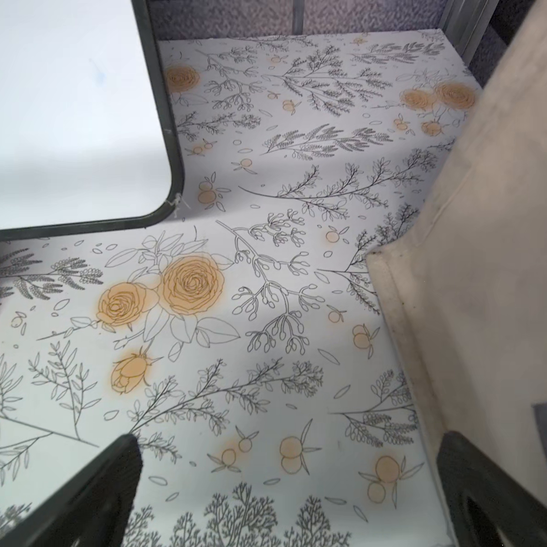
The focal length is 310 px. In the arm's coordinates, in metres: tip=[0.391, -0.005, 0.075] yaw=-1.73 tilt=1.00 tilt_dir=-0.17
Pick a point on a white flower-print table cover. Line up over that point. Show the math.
White flower-print table cover: pixel (198, 333)
Spot straight below the gripper: (283, 458)
Offset right in the image ≈ -0.050 m
Offset up in the image ≈ 0.058 m
Image right, in the arm's axes = (cos(yaw), sin(yaw)) = (cos(-1.73), sin(-1.73)) = (-0.159, -0.987)
Image up, in the arm's axes = (-sin(yaw), cos(yaw)) = (0.987, -0.159)
Move = offset right · image right + offset up · image up = -0.050 · (-0.159, -0.987) + 0.058 · (0.987, -0.159) = (0.065, 0.040) m
New position = tip + move = (0.391, -0.005) + (0.065, 0.040) = (0.456, 0.035) m
Distance to move = √(0.065² + 0.040²) = 0.076 m
Already lined up (within 0.02 m)? 0.076 ≥ 0.02, so no
